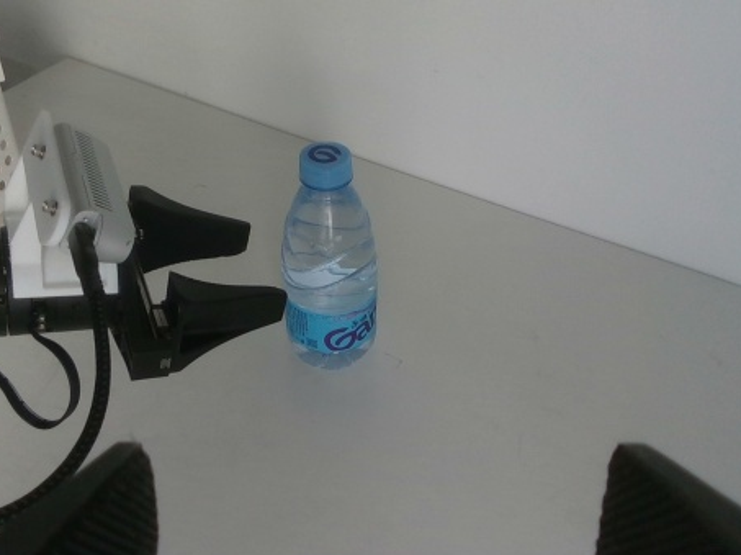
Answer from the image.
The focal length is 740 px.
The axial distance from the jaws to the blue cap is 345 mm.
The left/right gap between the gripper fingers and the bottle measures 18 mm to the left.
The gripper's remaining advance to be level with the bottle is 349 mm.
